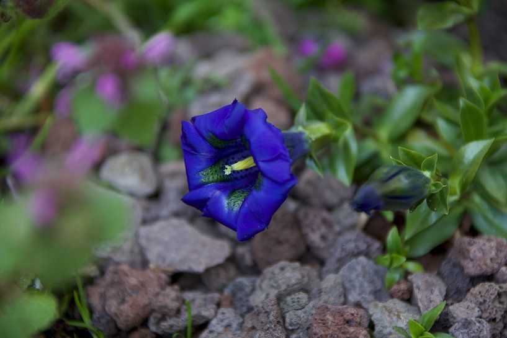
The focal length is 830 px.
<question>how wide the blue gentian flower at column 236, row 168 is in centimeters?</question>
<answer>4.4</answer>
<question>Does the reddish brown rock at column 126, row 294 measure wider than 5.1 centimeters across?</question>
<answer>Nope</answer>
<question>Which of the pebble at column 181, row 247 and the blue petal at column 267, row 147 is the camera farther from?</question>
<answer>pebble</answer>
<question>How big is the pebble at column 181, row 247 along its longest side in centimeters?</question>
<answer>3.5</answer>
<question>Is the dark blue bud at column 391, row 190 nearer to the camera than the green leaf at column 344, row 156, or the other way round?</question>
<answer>dark blue bud</answer>
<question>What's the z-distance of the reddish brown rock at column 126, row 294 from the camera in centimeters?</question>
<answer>29.8</answer>
